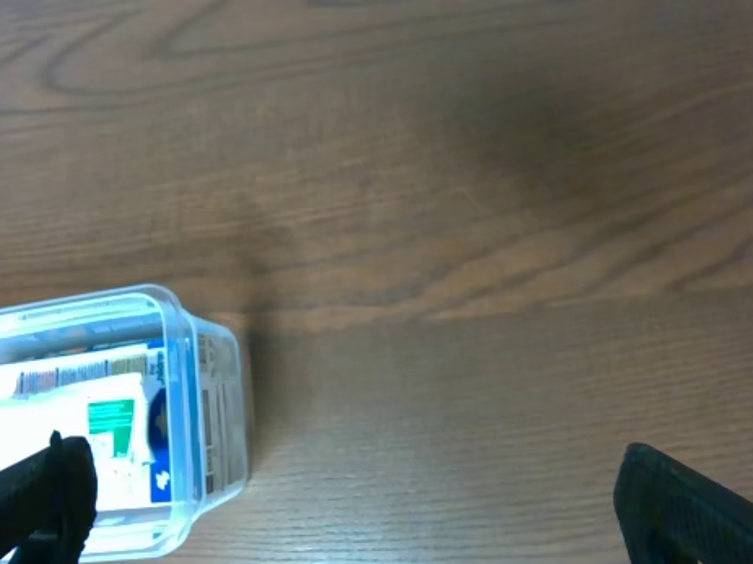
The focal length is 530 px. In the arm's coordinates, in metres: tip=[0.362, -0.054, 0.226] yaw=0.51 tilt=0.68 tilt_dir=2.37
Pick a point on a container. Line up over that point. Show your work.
Container: at (101, 366)
Going straight down, the gripper lands at: (444, 429)
Error right in the picture ≈ -0.200 m
Error up in the picture ≈ 0.036 m
Picture right, in the arm's axes = (cos(yaw), sin(yaw)) = (cos(0.51), sin(0.51)) = (0.873, 0.488)
Picture up, in the arm's axes = (-sin(yaw), cos(yaw)) = (-0.488, 0.873)
Move = error right × picture right + error up × picture up = -0.200 × (0.873, 0.488) + 0.036 × (-0.488, 0.873) = (-0.192, -0.066) m
Target = tip + move = (0.362, -0.054) + (-0.192, -0.066) = (0.170, -0.120) m
Length of the move = √((-0.192)² + (-0.066)²) = 0.203 m
Lined up before moving (within 0.02 m)? 0.203 ≥ 0.02, so no
